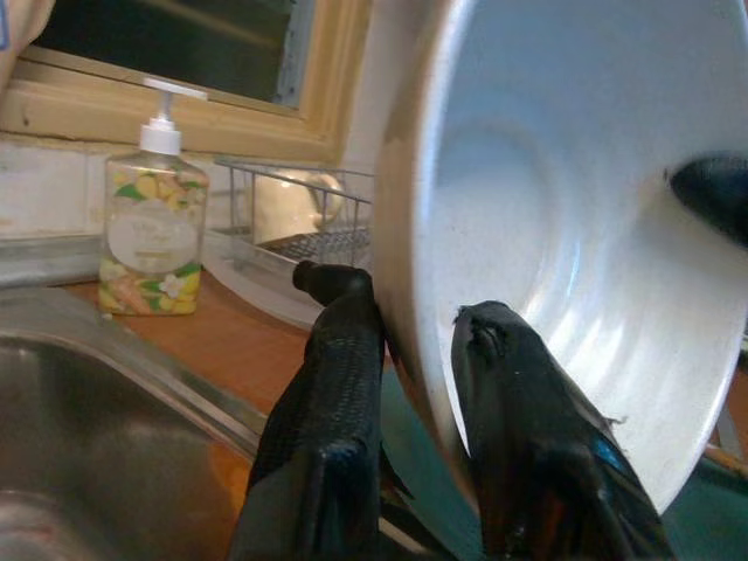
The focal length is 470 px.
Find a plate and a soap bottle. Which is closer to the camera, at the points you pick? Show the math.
Plate: pixel (546, 116), depth ≈ 14.0 cm
Soap bottle: pixel (157, 193), depth ≈ 35.4 cm
Depths: 14.0 < 35.4
Closer to the camera: plate
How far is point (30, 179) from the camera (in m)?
0.39
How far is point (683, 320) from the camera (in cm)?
17.1
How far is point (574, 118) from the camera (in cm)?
14.5
